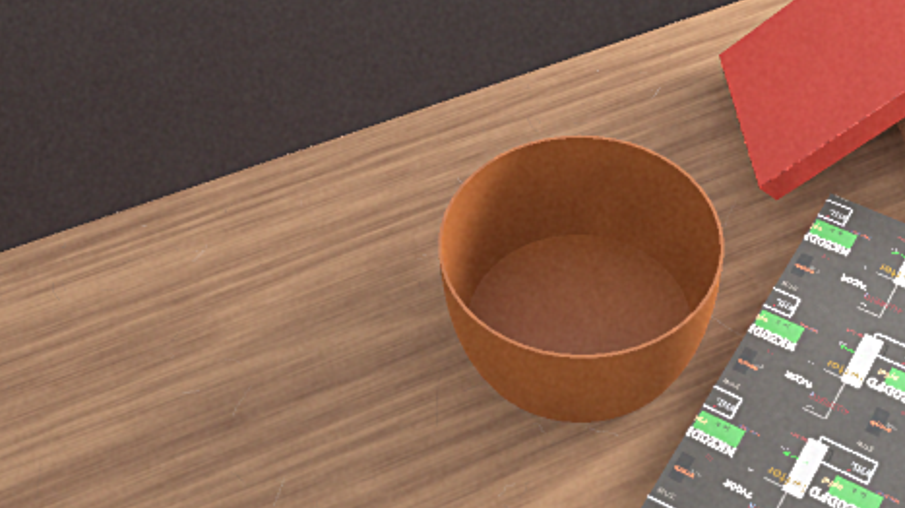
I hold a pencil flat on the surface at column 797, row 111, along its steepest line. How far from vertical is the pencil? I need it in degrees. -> 47 degrees
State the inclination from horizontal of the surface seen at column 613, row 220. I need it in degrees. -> 76 degrees
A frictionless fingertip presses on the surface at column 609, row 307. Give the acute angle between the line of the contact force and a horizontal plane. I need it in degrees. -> 90 degrees
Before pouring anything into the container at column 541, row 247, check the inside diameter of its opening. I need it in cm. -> 11.1 centimetres
